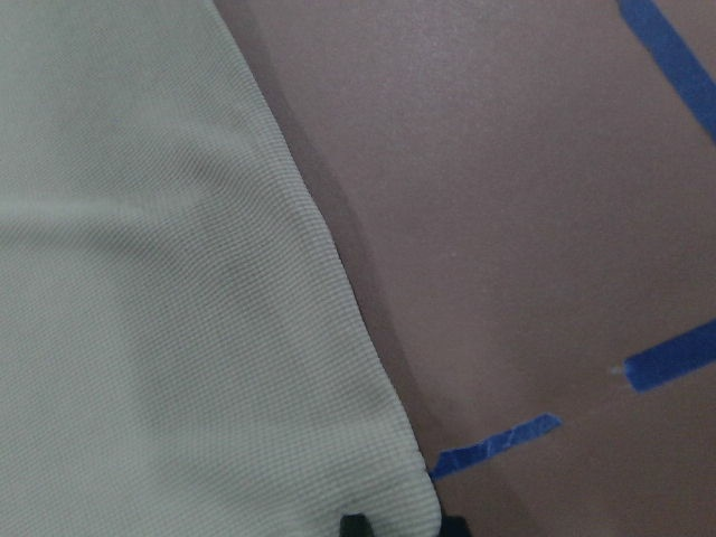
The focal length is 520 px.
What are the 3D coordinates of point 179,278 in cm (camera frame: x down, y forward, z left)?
(0.4, 19.4, 6.7)

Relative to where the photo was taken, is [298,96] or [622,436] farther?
[298,96]

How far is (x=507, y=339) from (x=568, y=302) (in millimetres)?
21

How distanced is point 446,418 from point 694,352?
0.233 feet

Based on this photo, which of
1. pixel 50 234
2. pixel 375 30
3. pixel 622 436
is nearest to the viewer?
pixel 622 436

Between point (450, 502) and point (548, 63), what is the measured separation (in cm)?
14.2

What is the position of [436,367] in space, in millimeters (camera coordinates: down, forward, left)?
(32, 163, -24)

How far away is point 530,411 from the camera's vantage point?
0.498 ft

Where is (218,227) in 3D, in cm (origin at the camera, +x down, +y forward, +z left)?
(-1.4, 19.1, 5.2)

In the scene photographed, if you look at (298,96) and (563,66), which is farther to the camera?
(298,96)

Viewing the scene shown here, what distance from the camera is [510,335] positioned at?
0.517ft

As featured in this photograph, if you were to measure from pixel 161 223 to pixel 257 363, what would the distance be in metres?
0.070

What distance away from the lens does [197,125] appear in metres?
0.207

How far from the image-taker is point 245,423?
0.574ft

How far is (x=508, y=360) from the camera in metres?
0.156

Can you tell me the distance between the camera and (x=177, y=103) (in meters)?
0.213

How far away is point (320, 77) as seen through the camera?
0.196 metres

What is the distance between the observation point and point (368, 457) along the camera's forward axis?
0.154 m

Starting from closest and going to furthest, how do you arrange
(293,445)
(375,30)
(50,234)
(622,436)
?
1. (622,436)
2. (293,445)
3. (375,30)
4. (50,234)

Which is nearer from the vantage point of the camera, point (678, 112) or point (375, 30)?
point (678, 112)

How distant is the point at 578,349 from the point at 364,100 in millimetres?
112

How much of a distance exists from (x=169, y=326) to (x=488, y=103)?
0.456ft

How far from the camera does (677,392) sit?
0.464 ft
